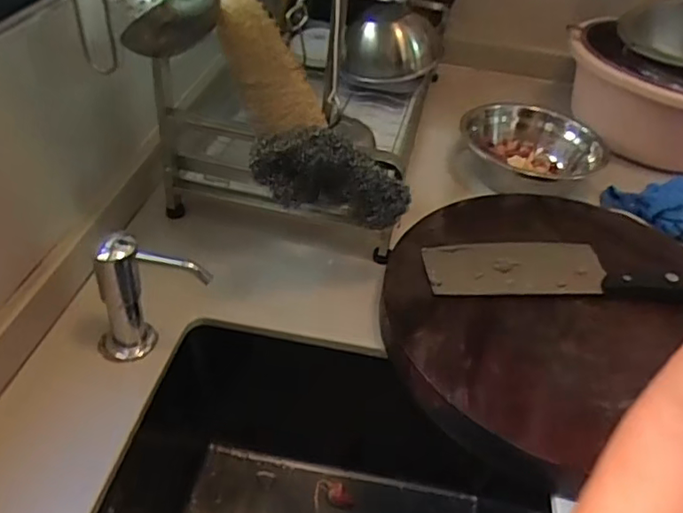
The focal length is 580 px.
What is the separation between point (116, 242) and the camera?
0.478m

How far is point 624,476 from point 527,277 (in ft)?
0.978

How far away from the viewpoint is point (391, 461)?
30.21 inches

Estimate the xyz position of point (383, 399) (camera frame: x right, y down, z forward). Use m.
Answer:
(0.053, 0.179, 0.729)

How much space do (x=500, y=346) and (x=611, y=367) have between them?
97 mm

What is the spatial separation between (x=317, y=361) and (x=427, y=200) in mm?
457

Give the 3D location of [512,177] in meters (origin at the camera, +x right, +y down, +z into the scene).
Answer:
(0.217, -0.100, 0.743)

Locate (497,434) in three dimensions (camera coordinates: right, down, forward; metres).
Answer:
(0.122, 0.140, 0.458)

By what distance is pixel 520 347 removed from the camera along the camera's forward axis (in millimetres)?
528

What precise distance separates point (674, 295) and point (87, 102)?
1.995ft

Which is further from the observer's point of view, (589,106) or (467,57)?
(467,57)

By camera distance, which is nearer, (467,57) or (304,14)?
(304,14)

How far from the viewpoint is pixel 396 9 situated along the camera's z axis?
0.955 metres

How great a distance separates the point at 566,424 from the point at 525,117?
522 millimetres

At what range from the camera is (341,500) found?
0.675 m

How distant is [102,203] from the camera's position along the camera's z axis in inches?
25.61

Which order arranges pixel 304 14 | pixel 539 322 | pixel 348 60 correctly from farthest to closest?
pixel 348 60 > pixel 539 322 > pixel 304 14

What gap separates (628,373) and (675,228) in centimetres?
32.2

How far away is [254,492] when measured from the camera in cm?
67.7

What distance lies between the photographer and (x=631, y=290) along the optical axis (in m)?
0.582

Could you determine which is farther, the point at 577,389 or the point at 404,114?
the point at 404,114

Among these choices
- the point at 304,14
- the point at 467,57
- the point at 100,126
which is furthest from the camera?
the point at 467,57

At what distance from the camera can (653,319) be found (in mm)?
563
